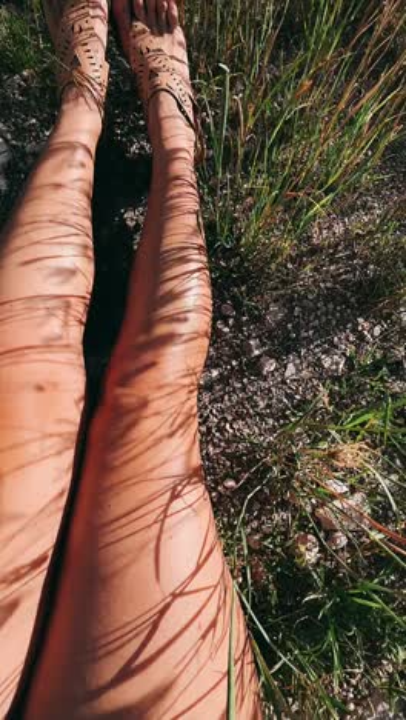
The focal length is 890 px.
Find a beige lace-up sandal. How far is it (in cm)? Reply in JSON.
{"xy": [163, 77], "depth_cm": 99.3}
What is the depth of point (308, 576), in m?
0.895
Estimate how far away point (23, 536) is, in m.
0.744
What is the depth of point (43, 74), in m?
1.034
